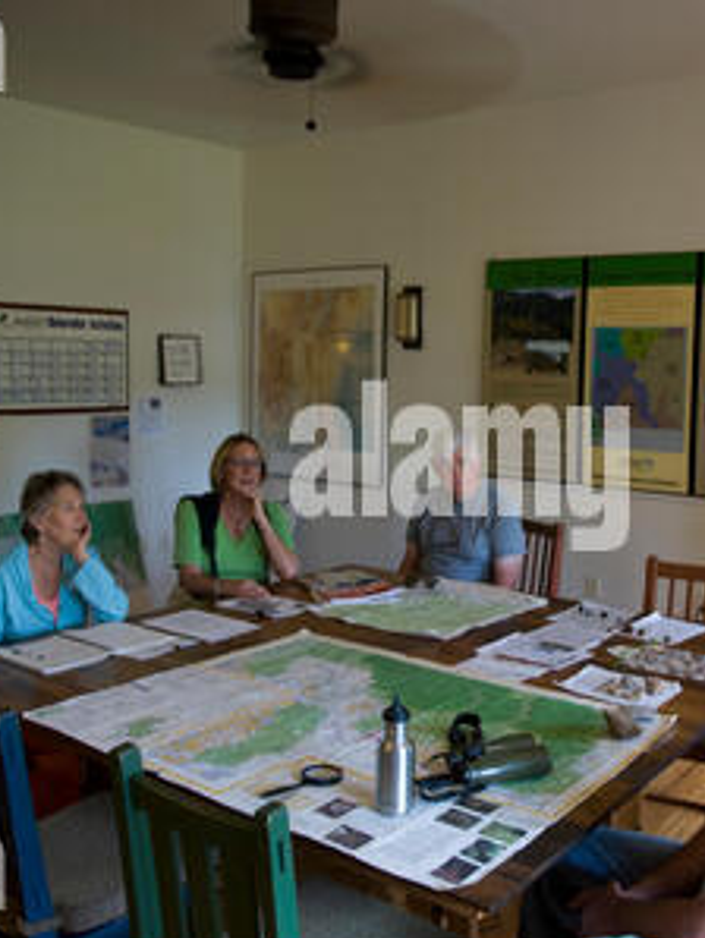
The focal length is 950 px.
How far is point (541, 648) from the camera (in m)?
2.42
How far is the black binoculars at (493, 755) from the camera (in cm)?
167.2
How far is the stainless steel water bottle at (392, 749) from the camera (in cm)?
152.5
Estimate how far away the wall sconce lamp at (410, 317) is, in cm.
505.9
